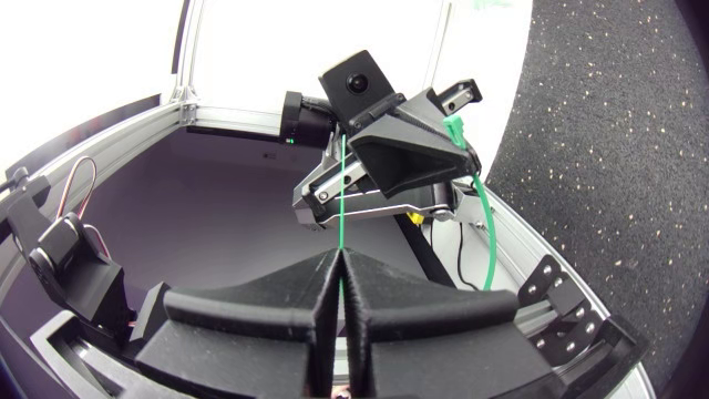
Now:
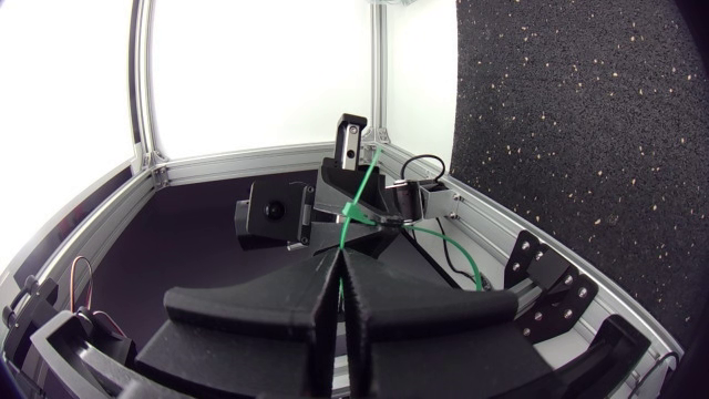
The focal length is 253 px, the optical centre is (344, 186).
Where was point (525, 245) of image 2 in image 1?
[547, 269]
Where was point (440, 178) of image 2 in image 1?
[474, 185]
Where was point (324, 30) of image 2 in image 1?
[390, 13]
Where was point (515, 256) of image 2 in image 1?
[534, 278]
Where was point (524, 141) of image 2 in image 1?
[568, 169]
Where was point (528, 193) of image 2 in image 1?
[560, 220]
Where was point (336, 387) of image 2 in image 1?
hidden
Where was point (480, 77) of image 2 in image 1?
[538, 97]
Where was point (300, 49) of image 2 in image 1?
[363, 25]
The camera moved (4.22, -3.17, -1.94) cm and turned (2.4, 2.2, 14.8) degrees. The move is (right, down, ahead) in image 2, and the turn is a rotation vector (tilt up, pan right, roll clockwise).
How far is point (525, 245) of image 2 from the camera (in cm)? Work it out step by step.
In image 1: (547, 269)
Lens distortion: too large to triangulate
Depth: about 28.6 cm
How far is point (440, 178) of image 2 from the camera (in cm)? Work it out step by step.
In image 1: (474, 185)
Lens distortion: too large to triangulate
Depth: about 49.4 cm
